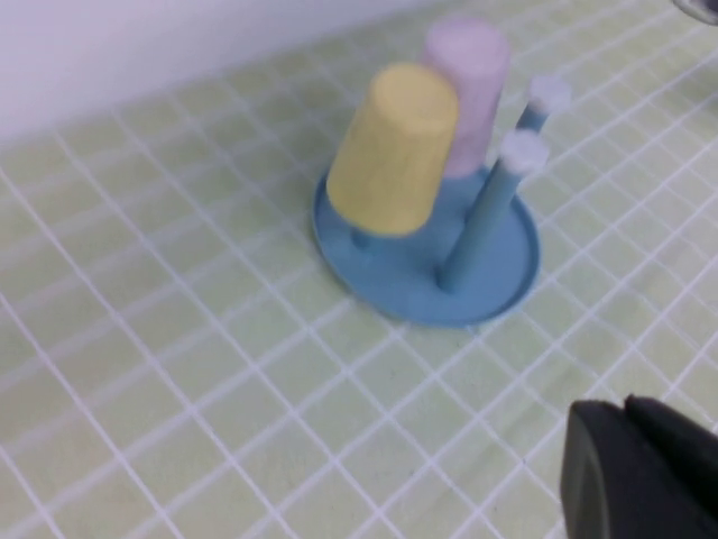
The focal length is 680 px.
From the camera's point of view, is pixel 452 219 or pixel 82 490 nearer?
pixel 82 490

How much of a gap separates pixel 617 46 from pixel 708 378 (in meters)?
0.44

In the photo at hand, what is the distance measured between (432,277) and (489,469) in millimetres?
147

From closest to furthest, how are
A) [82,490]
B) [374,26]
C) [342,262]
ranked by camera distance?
[82,490], [342,262], [374,26]

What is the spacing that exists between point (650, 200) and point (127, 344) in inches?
18.84

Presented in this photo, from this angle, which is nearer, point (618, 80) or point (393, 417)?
point (393, 417)

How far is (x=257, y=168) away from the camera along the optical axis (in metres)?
0.54

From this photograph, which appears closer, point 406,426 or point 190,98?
point 406,426

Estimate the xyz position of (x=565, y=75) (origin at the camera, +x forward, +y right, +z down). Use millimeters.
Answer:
(731, 229, -217)

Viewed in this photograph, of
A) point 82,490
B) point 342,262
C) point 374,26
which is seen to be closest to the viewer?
point 82,490

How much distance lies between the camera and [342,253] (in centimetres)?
50.4

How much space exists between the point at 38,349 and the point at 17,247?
0.259 ft

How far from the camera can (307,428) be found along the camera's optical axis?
1.380 feet

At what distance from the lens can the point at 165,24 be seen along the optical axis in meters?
0.50

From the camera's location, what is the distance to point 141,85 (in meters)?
0.53

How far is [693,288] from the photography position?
574 mm

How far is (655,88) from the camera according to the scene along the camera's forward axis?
75.9 centimetres

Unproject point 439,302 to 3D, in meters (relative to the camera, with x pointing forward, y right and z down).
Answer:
(0.498, 0.064, 0.017)

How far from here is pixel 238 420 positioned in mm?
414

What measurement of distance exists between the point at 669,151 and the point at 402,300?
37.5cm

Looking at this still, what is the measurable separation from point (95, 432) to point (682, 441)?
0.36 m

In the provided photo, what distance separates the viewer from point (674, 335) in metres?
0.54

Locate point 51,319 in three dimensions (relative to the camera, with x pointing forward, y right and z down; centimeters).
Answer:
(42.5, -18.7, 2.5)
